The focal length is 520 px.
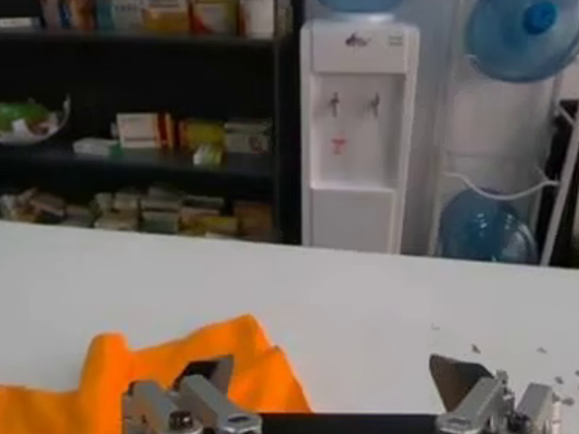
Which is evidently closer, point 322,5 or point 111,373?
point 111,373

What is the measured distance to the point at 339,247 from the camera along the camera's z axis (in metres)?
1.531

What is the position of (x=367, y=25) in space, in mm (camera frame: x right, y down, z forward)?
(191, -462, 1274)

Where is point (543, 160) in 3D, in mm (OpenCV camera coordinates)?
(822, -183, 1646)

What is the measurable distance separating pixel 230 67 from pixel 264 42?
31.5 cm

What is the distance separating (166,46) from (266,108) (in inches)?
14.71

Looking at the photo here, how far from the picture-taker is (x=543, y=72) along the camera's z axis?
1.200m

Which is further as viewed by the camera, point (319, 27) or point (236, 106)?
point (236, 106)

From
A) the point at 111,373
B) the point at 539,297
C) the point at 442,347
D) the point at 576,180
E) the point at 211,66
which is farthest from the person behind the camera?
the point at 211,66

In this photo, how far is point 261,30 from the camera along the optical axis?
1.420m

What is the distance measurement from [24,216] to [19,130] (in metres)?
0.457

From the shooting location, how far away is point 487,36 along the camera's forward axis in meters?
1.219

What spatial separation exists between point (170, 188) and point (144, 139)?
0.221 m

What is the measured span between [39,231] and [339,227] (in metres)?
1.047

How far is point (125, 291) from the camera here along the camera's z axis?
1.439 ft

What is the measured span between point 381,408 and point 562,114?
141.8cm

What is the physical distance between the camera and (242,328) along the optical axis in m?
0.381

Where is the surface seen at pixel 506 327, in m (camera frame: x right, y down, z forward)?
(0.166, 0.084, 0.383)

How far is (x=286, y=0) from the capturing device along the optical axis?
143.6 centimetres

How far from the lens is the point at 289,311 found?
15.99 inches

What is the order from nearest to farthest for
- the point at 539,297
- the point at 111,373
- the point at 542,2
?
the point at 111,373, the point at 539,297, the point at 542,2

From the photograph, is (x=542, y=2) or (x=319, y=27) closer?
(x=542, y=2)

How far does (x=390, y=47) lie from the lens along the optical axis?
1.257m
